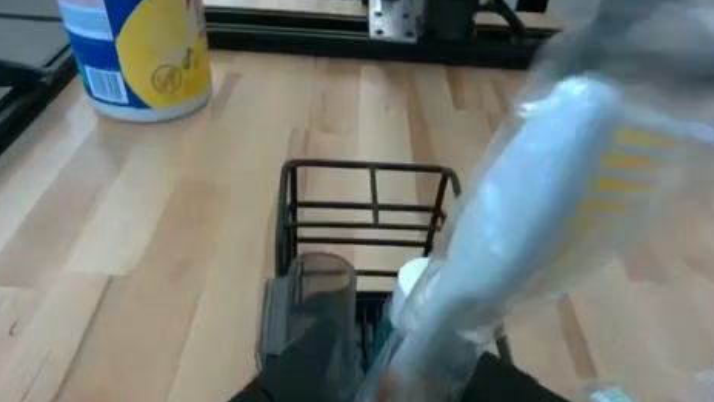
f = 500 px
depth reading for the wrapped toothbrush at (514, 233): 3 inches
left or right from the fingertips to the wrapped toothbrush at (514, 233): right
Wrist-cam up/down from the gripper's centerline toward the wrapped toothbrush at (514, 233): up
